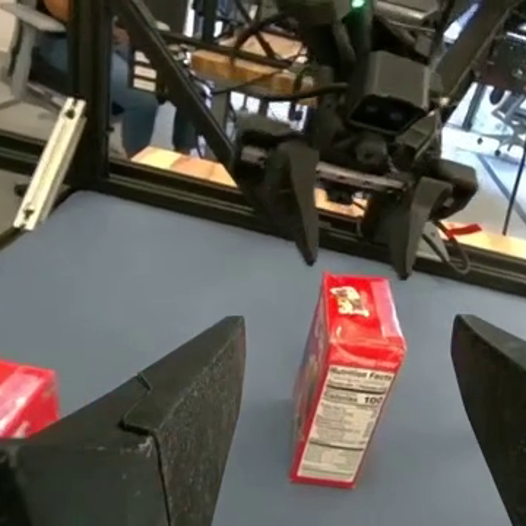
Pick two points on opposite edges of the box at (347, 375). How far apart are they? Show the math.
Actual size ≈ 13.4 cm
Endpoints: (320, 483), (373, 278)
Size in pixels = √((373 − 320)² + (483 − 278)²) = 212 px
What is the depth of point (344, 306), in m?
0.271
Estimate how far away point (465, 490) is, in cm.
33.0
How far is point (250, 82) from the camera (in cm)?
147.2
